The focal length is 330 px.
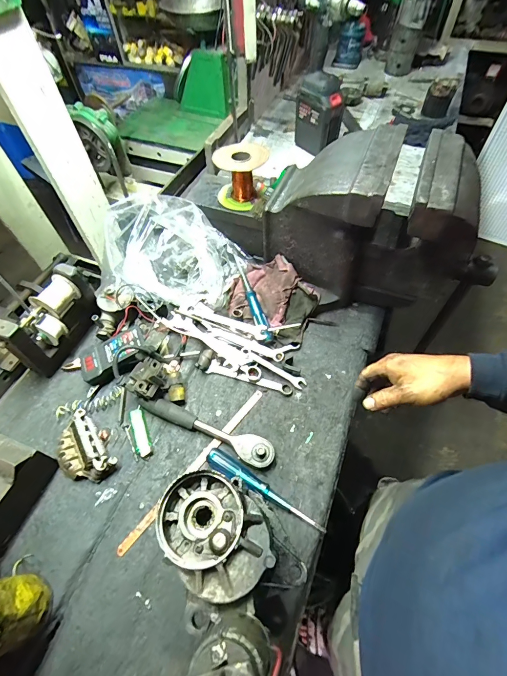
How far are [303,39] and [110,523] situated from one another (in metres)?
1.459

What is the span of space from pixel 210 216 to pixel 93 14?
131.2 centimetres

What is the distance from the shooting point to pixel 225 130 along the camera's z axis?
883 mm

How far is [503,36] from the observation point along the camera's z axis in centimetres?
155.5

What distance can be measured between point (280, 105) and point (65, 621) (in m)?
1.376

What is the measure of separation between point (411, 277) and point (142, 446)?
0.537 meters

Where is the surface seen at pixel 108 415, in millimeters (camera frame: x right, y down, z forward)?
(-249, 133, 569)

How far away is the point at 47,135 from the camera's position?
63.1 cm

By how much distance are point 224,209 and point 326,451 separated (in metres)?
0.467

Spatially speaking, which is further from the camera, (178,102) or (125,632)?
(178,102)

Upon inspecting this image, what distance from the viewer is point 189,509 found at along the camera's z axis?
32.0 cm

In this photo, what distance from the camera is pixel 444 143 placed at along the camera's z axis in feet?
1.648

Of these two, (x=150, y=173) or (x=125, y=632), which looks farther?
(x=150, y=173)

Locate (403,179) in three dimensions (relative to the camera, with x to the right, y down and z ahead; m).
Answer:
(0.383, -0.404, 0.848)

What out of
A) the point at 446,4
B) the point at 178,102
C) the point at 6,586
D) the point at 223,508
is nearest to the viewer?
the point at 223,508

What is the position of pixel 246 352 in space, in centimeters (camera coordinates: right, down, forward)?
(-1.3, 2.6, 60.2)

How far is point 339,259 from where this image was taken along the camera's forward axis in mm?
582

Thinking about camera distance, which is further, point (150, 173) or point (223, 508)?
point (150, 173)

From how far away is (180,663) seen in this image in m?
0.407

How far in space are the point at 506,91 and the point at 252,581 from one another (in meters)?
2.375

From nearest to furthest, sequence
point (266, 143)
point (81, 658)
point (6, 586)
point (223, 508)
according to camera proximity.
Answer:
point (223, 508) < point (6, 586) < point (81, 658) < point (266, 143)

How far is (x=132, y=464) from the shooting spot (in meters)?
0.522

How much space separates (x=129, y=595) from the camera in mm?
437
